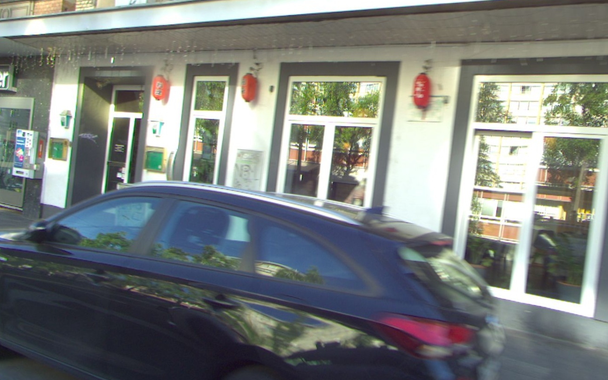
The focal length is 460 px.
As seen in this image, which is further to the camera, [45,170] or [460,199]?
[45,170]

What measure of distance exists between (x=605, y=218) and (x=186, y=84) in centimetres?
724

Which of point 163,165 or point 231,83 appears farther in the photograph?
point 163,165

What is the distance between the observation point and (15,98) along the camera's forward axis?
11987 millimetres

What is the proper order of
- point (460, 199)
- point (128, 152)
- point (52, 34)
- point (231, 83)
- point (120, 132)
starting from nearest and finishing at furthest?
point (460, 199) < point (231, 83) < point (52, 34) < point (128, 152) < point (120, 132)

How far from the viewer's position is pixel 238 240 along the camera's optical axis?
2.71 meters

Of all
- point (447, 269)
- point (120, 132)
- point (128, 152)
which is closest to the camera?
point (447, 269)

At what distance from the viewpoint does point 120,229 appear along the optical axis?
9.83 feet

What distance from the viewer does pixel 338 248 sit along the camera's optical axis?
232 cm

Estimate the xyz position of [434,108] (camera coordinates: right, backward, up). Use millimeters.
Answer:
(1837, -6312, 1109)

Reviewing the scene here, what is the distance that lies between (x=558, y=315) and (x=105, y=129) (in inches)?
394

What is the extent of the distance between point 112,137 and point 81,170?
3.23 ft

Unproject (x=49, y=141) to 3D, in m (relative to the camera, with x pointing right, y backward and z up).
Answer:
(-5.72, -11.17, 1.04)

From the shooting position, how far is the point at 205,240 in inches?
106

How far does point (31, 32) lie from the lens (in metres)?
9.45

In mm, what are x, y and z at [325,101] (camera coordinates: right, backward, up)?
(606, -12174, 2246)

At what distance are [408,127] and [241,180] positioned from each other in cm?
314

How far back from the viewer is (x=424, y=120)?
6375 millimetres

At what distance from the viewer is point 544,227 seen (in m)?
9.95

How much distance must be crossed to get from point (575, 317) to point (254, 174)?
207 inches

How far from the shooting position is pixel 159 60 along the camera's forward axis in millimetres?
9431

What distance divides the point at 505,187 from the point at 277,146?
234 inches

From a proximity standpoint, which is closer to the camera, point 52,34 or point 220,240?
point 220,240
